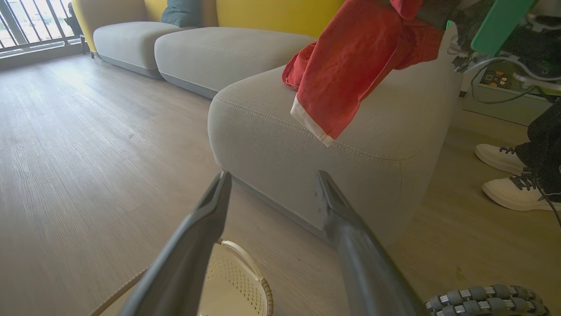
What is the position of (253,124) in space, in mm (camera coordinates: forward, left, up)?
(512, 60, 64)

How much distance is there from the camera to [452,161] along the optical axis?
910 mm

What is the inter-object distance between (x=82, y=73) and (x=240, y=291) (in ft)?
7.830

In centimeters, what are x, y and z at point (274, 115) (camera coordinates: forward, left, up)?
(48.3, 1.1, 8.2)

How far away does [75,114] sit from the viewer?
1217 millimetres

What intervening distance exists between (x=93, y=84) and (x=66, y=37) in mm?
1545

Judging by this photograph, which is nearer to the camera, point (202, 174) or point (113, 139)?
point (202, 174)

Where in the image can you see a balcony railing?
(22, 26)

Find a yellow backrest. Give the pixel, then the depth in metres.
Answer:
(271, 13), 1.315 metres

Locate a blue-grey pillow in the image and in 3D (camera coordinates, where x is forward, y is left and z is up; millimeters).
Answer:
(184, 11), at (1588, 714, 1057)

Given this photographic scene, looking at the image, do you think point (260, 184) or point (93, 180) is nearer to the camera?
point (260, 184)

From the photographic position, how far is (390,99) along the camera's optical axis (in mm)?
484

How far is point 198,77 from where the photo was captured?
1229mm

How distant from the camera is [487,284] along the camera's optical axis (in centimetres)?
50.7

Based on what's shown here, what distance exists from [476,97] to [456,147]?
1.835 feet

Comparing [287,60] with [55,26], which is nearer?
[287,60]

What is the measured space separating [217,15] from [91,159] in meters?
1.292

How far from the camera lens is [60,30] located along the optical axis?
2.335 m

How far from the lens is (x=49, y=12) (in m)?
2.203

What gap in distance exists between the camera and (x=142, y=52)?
1.472 metres
